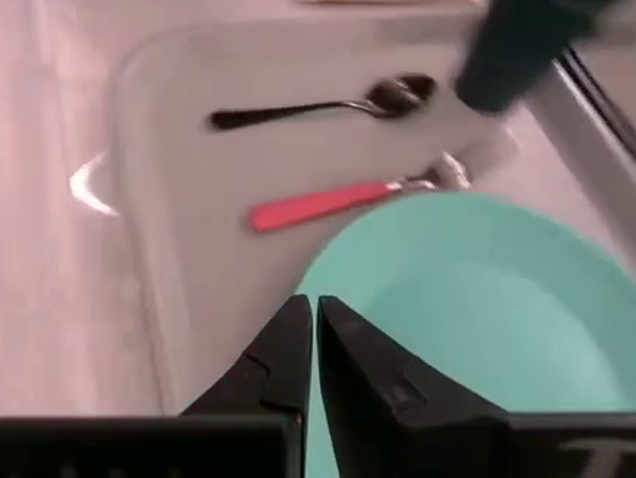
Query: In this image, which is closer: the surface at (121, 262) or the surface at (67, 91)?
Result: the surface at (121, 262)
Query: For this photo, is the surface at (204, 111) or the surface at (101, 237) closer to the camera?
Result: the surface at (101, 237)
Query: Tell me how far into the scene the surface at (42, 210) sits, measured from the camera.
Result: 288 mm
